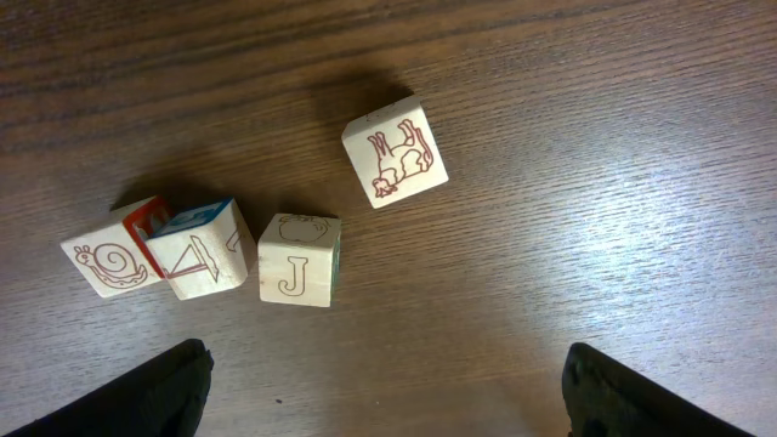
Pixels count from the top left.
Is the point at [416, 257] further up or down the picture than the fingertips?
up

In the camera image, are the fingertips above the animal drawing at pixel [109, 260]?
no

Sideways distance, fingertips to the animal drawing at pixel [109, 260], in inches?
left: 4.4

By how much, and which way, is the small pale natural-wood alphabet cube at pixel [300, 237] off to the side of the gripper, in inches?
left: 1.4

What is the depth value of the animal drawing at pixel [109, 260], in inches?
6.3

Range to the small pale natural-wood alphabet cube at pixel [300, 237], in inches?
6.4

